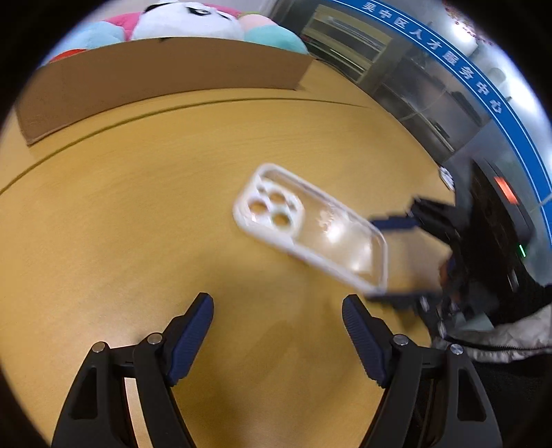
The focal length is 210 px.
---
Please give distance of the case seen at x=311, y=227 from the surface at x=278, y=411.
13.6 cm
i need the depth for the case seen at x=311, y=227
17.0 cm
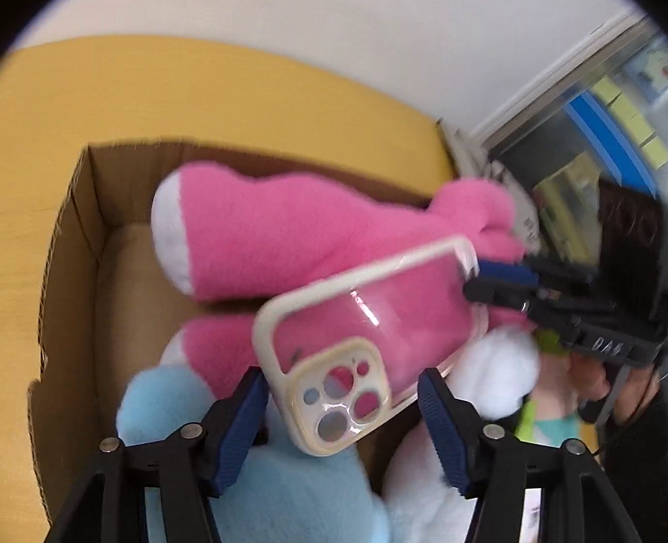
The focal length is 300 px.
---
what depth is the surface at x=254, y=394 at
9.7 cm
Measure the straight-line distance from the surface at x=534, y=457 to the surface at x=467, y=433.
2.3 cm
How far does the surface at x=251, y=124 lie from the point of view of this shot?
26.2 cm
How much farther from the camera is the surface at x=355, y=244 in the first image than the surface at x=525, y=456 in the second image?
12.6 cm
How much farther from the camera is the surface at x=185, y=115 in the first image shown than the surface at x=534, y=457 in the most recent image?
12.2 cm
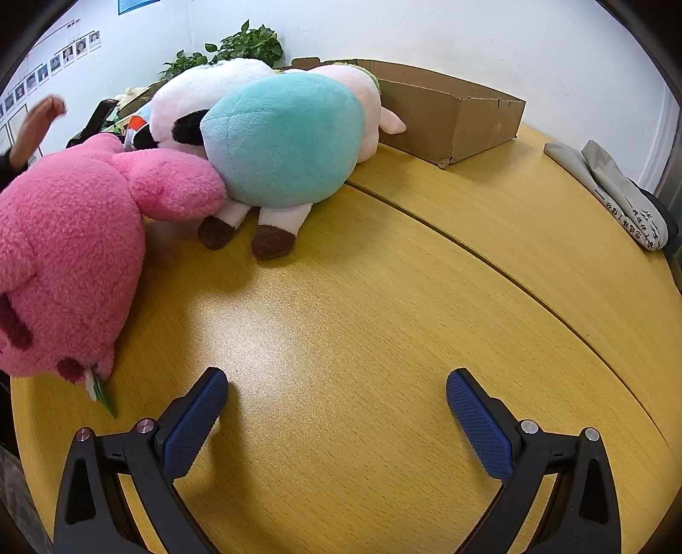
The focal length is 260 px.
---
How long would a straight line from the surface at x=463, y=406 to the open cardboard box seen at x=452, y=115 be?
23.3 cm
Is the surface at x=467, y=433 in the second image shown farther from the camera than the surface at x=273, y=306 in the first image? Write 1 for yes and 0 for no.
0
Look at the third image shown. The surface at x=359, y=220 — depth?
18.0 cm
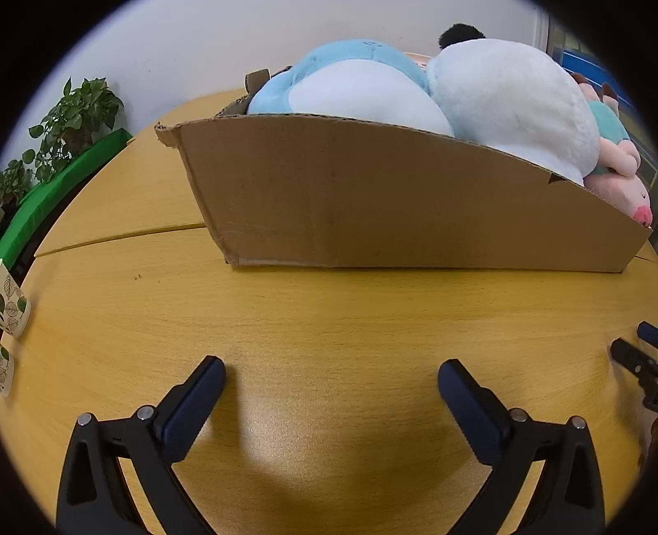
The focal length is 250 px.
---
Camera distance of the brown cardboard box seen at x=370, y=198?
10.1 cm
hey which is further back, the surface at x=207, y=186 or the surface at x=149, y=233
The surface at x=149, y=233
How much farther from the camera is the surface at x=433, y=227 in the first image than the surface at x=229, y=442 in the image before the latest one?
8.2 cm
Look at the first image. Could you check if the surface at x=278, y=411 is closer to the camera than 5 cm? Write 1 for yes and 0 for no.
0
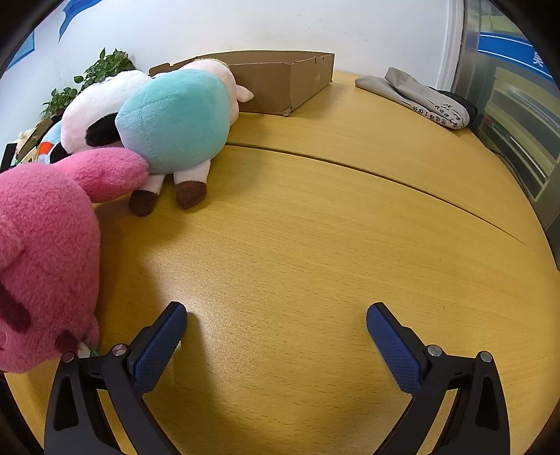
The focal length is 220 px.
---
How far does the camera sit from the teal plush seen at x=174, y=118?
12.2 cm
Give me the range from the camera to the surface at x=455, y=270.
12.5 cm
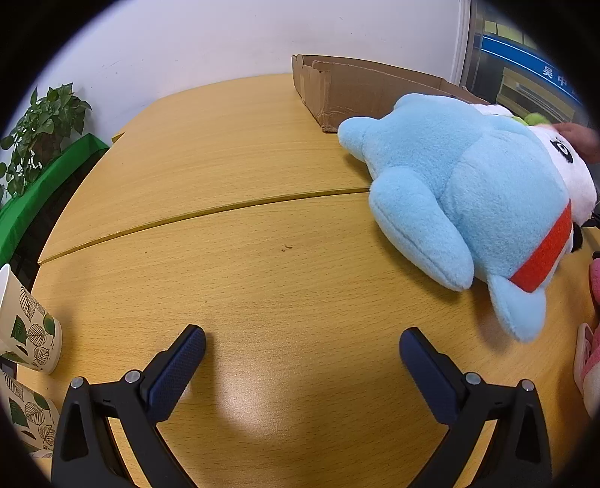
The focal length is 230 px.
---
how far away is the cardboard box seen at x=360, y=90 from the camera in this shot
20.3 cm
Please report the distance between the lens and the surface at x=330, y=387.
9.9 cm
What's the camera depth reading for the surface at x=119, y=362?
9.9 cm
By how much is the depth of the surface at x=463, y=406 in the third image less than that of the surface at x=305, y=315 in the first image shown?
4.3 cm
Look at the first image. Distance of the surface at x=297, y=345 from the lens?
12.0 cm
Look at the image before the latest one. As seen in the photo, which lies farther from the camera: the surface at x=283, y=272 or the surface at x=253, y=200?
The surface at x=253, y=200
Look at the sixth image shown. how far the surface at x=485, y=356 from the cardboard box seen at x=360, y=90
27.7 cm
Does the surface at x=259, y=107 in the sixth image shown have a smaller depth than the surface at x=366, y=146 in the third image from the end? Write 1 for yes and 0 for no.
0
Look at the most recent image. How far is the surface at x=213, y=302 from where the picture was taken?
12.7 cm
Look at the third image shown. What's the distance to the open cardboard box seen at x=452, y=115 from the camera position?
18.0 cm
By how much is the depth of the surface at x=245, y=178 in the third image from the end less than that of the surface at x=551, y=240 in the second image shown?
62.6 cm
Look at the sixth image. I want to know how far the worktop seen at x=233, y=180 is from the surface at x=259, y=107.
24.3 cm
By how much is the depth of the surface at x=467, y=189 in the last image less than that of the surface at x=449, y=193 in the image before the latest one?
8.3 cm
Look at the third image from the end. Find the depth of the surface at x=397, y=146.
7.9 cm
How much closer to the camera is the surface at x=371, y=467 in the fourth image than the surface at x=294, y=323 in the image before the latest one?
2.5 cm
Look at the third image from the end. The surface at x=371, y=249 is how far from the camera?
13.0 cm
